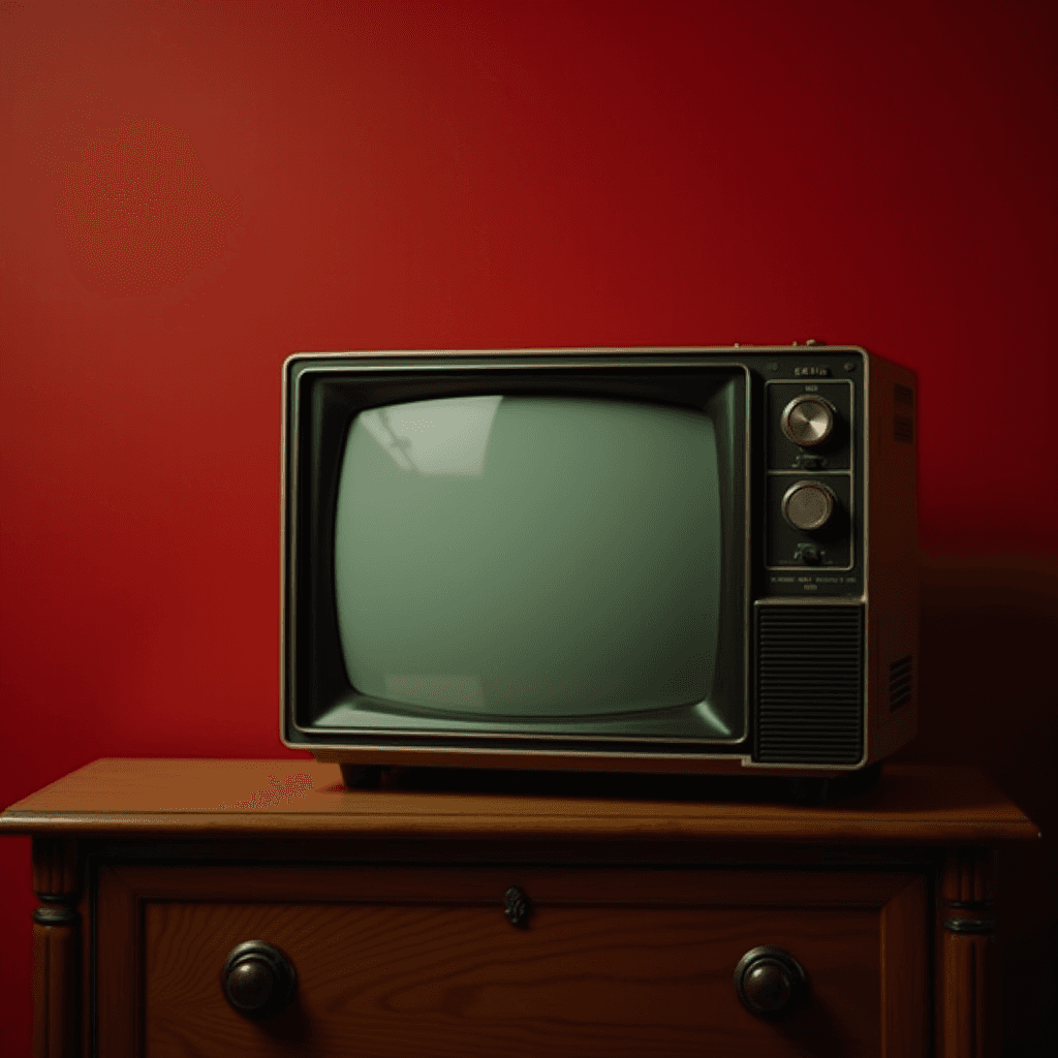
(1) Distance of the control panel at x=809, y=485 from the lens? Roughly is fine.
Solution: 1.3 metres.
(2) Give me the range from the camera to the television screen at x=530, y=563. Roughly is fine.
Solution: 1.3 metres.
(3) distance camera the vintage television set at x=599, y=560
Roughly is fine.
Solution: 1.3 metres.
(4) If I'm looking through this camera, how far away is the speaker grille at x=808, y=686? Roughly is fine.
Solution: 1.3 metres.
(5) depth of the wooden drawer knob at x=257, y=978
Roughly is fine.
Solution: 1.3 metres.
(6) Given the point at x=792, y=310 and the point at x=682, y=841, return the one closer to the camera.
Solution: The point at x=682, y=841.
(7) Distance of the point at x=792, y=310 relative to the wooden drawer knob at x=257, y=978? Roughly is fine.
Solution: 0.7 metres.
